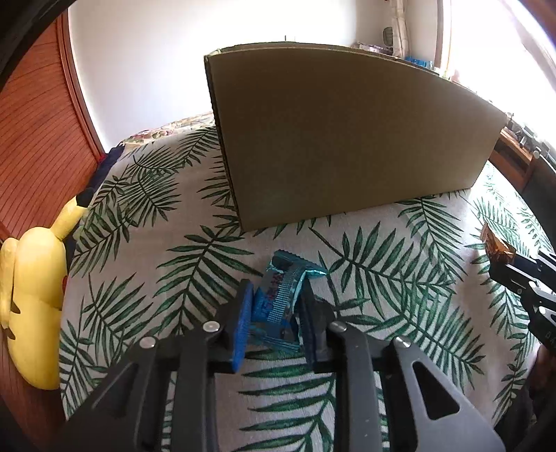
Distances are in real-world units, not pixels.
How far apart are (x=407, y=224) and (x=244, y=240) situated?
0.14m

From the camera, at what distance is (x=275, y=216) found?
15.0 centimetres

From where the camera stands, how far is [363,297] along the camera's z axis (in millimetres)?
122

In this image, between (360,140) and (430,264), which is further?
(430,264)

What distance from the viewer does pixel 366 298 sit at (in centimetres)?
12.2

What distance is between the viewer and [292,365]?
0.325ft

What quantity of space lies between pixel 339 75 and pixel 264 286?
0.11m

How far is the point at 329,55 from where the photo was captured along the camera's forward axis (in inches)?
2.68

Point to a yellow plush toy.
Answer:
[31,313]

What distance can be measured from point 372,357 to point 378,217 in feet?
0.41

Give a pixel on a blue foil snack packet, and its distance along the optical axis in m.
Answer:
(283, 296), 0.106 m

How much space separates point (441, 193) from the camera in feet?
0.60

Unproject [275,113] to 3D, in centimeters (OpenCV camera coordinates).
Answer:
(0.0, -5.5, 9.0)

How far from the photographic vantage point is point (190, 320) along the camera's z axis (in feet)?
0.38

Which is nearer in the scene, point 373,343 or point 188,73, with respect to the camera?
point 373,343

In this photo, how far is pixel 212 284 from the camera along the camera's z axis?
0.13m

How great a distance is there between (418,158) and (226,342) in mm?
172

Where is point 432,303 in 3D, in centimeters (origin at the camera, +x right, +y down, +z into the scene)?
(10.9, 5.0, 11.3)

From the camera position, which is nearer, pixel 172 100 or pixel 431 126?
pixel 431 126
